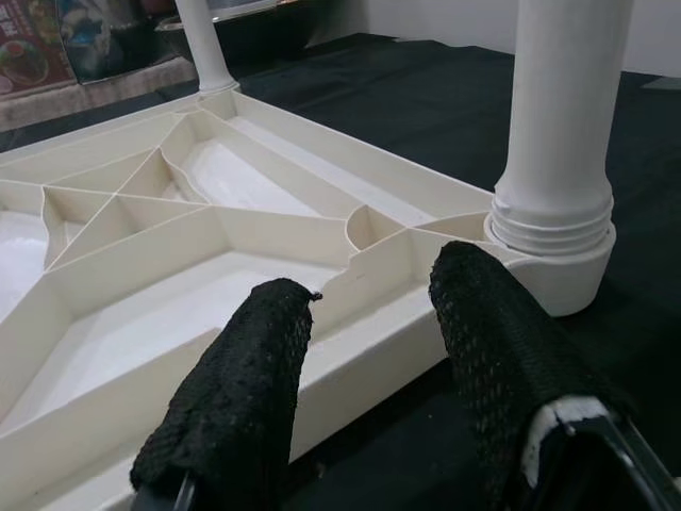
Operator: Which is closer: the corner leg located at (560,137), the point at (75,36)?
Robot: The corner leg located at (560,137)
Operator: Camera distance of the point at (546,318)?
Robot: 7 centimeters
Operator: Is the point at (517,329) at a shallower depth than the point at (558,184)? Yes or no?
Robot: Yes
